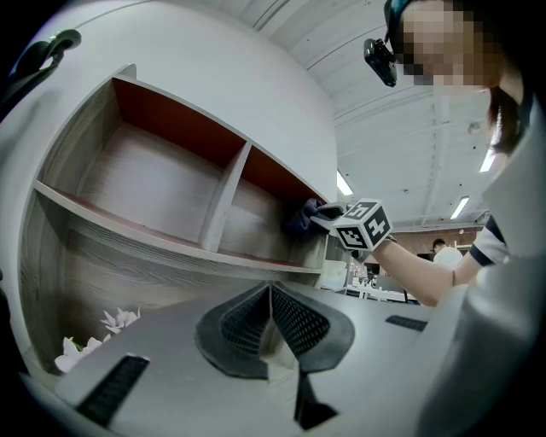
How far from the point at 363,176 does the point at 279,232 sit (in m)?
2.808

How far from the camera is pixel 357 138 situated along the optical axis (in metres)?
1.591

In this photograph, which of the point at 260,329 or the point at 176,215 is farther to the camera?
the point at 176,215

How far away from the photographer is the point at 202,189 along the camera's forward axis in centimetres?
28.7

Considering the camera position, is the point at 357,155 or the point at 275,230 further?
the point at 357,155

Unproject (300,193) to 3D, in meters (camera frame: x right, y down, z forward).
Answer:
(0.089, -0.074, 0.370)

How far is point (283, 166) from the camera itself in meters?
0.272

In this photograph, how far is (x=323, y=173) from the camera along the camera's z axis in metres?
0.656

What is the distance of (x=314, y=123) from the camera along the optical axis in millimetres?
673

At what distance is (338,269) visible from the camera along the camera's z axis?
404 millimetres

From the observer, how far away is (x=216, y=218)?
19.3 cm

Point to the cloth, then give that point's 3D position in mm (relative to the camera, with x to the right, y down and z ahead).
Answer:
(303, 218), at (91, -1, 350)

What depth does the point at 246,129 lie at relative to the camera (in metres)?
0.371

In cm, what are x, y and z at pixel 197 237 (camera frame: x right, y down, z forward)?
(-16.8, 4.5, 27.2)

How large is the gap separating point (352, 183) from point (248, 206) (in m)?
3.040

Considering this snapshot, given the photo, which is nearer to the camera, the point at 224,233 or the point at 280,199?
the point at 224,233

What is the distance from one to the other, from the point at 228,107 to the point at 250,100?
0.121 m

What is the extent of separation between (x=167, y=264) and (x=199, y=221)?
0.383 ft
